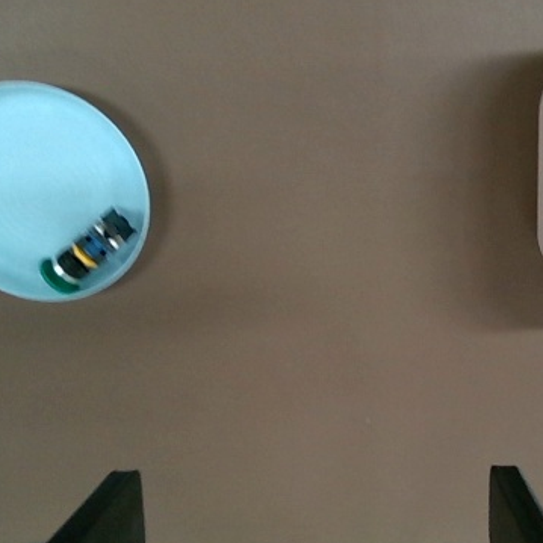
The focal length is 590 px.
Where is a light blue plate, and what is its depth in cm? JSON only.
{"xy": [24, 164], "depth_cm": 49.6}
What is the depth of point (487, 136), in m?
0.513
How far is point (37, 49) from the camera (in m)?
0.471
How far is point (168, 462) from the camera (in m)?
0.591
